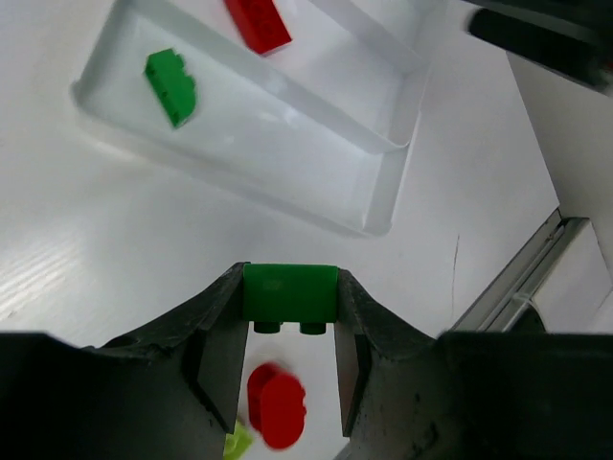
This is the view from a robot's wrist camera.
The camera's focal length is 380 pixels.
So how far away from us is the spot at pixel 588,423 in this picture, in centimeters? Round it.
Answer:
Approximately 3 cm.
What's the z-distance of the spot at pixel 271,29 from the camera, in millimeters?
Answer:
307 mm or so.
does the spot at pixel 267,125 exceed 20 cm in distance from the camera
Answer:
yep
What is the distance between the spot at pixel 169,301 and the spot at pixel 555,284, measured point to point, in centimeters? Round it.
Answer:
53 cm
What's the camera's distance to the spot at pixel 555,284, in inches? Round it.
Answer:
Depth: 21 in.
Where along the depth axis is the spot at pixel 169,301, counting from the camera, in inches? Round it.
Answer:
11 in.
